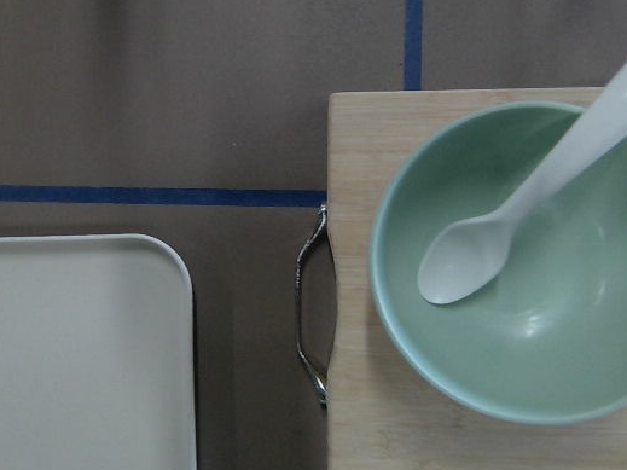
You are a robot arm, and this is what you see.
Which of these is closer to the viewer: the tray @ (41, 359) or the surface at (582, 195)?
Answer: the surface at (582, 195)
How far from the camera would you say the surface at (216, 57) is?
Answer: 33.7 cm
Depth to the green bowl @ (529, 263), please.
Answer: 29.0 cm
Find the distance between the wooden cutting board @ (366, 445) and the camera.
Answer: 31.6 cm
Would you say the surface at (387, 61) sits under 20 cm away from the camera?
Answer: no
